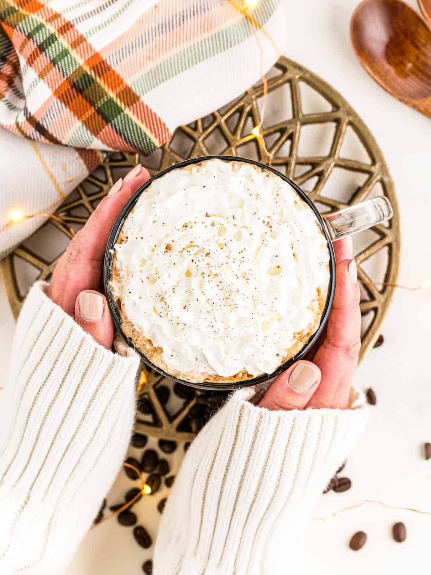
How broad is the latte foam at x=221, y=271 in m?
0.090
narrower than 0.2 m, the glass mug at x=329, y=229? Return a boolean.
True
